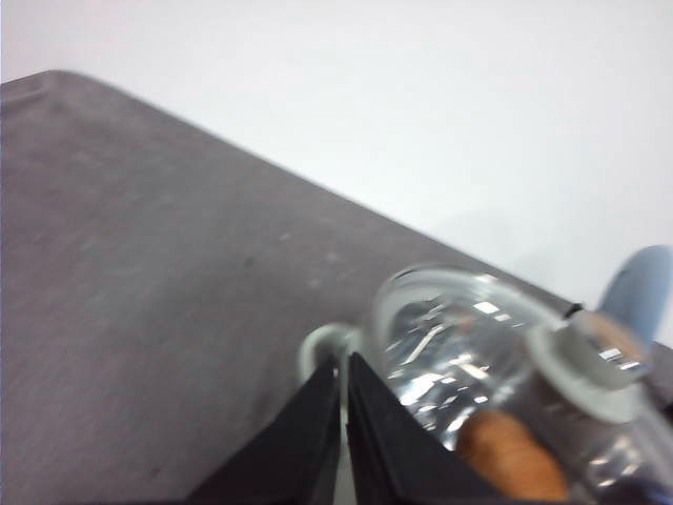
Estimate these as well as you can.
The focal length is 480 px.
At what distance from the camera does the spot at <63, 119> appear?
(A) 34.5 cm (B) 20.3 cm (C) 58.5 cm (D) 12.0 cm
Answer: (C)
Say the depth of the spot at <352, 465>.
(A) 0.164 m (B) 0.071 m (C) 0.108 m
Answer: (C)
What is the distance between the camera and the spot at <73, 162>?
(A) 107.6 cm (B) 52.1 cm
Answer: (B)
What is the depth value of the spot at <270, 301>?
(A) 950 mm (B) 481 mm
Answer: (B)
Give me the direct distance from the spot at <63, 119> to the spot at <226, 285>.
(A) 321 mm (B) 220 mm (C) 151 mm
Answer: (A)
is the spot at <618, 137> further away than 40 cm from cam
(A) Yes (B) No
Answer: (A)
